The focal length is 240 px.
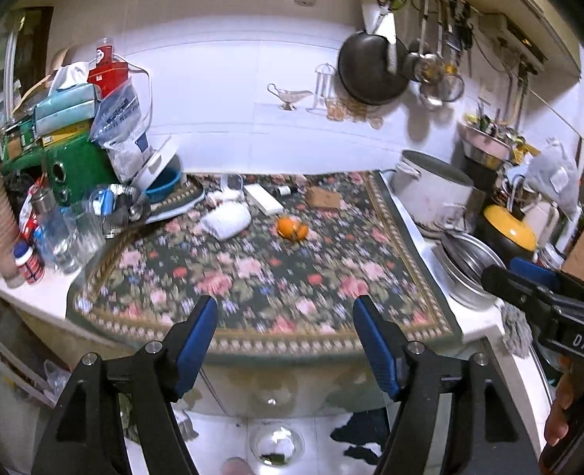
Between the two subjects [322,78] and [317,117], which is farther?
[317,117]

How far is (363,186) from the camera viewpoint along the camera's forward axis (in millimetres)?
711

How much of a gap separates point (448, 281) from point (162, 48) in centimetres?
94.1

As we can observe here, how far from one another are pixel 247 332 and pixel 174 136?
1.973 feet

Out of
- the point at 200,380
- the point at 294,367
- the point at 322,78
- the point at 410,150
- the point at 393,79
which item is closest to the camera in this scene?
the point at 294,367

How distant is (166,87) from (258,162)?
1.219 ft

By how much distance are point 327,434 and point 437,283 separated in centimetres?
77.5

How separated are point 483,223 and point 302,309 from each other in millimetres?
586

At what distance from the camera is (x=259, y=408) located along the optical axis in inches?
23.83

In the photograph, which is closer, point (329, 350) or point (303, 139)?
point (329, 350)

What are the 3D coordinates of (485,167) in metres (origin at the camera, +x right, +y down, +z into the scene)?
(0.631, -0.228, 0.571)

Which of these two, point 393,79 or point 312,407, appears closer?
point 393,79

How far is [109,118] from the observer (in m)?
0.392

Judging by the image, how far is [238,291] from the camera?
0.395m

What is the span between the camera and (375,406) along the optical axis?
75.4 cm

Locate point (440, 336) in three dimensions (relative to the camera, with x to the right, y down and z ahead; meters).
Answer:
(0.270, 0.178, 0.350)

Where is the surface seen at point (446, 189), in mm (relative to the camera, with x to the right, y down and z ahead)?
(386, -119, 502)

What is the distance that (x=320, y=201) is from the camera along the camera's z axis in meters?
0.622

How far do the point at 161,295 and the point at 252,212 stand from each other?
0.314 metres

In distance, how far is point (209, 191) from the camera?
665 millimetres

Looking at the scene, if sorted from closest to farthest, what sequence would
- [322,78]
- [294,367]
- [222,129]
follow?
1. [294,367]
2. [322,78]
3. [222,129]

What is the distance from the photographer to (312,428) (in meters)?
0.754

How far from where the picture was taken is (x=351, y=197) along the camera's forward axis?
71.2cm
